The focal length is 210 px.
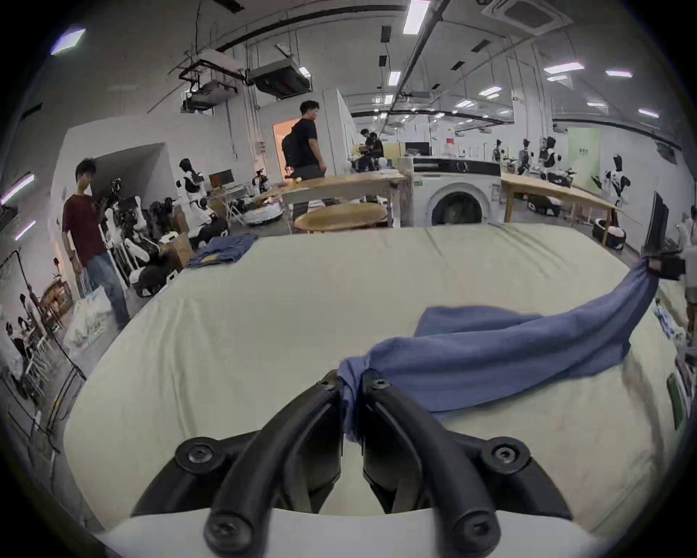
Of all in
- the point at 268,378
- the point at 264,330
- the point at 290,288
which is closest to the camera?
the point at 268,378

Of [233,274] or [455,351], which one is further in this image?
[233,274]

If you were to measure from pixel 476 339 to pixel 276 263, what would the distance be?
0.577 metres

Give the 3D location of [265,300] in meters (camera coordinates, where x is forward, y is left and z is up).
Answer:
(0.460, 0.195, -0.048)

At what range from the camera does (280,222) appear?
3400 millimetres

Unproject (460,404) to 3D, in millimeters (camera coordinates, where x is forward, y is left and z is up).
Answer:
(166, -113, -127)

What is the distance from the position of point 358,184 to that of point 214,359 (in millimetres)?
1122

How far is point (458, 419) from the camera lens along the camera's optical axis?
0.157 metres

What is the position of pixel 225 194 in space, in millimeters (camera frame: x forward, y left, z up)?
(3511, 2503, 1727)

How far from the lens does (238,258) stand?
0.689m

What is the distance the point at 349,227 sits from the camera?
1305 millimetres

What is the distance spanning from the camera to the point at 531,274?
0.409 meters

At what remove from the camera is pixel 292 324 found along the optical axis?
1.249 feet

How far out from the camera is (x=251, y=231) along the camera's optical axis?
3.161 m

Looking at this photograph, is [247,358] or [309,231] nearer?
[247,358]

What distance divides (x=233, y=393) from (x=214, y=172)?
575.1 centimetres

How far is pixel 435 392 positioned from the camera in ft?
0.599

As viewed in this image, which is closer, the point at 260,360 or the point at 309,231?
the point at 260,360

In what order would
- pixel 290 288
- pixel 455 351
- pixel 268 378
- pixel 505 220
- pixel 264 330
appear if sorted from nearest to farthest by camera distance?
1. pixel 455 351
2. pixel 268 378
3. pixel 264 330
4. pixel 290 288
5. pixel 505 220

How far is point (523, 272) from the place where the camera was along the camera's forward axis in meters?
0.423

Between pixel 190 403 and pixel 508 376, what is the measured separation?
1.480 feet

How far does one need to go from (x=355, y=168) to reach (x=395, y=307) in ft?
7.660

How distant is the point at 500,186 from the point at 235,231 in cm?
385.5
